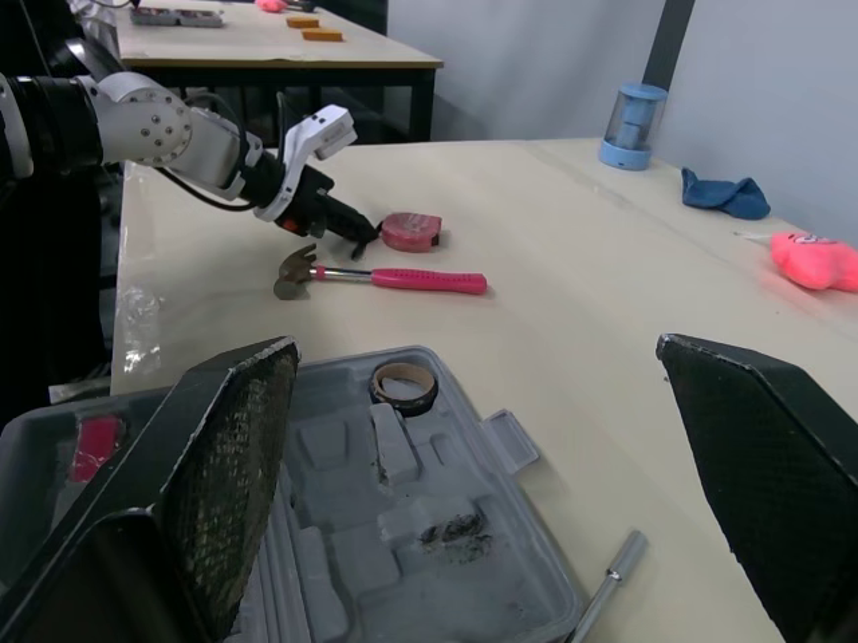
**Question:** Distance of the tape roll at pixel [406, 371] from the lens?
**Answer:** 13.8in.

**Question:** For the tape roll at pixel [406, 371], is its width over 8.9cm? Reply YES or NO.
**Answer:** NO

